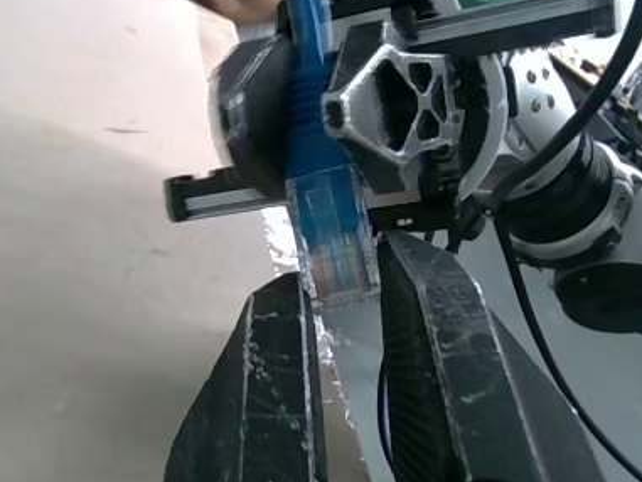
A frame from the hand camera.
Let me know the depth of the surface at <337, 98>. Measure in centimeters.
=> 9.6 cm
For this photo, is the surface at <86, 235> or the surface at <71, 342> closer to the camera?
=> the surface at <71, 342>
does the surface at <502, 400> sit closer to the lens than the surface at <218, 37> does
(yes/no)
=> yes
